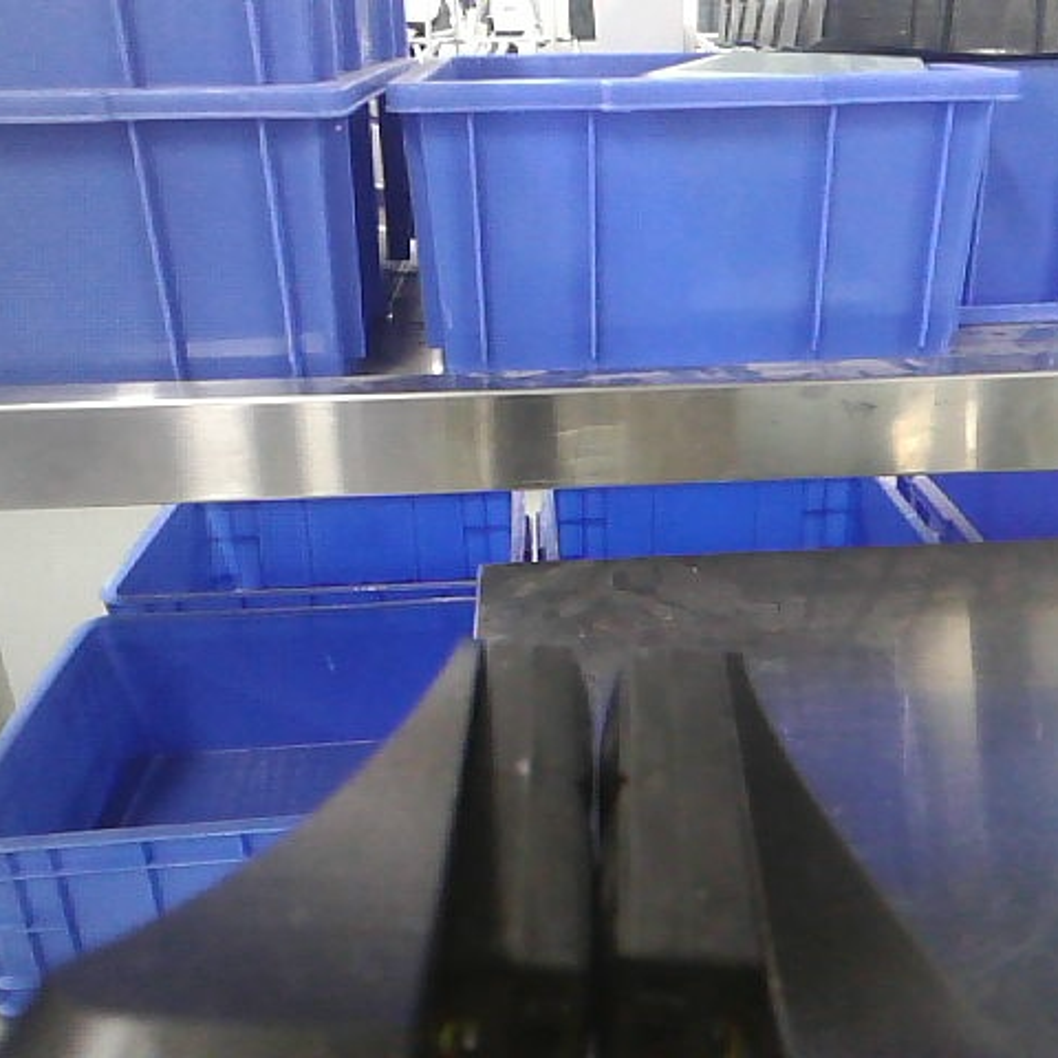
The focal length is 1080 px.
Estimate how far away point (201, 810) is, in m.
1.12
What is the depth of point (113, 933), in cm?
85.0
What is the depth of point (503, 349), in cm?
65.5
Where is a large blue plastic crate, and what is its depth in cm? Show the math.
Pixel: (102, 232)
Opposite edges: (145, 89), (152, 377)
Span in pixels = sqrt((152 - 145)^2 + (377 - 89)^2) = 288 px
Actual span ≈ 16.0 cm
Distance = focal length * actual span / span in pixels = 1080 * 16.0 / 288 = 60.0 cm
